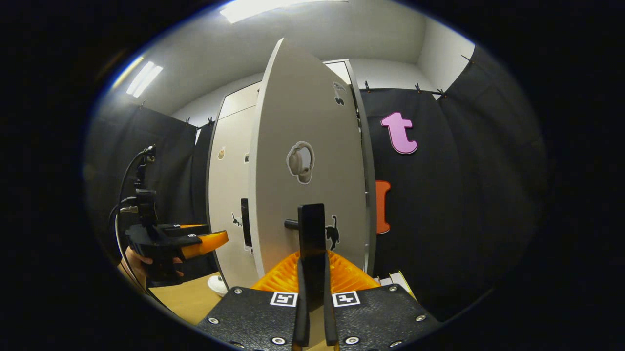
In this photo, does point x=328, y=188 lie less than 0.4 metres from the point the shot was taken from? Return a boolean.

True

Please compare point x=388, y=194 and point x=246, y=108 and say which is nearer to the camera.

Point x=246, y=108.

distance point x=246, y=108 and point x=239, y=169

0.235 metres.

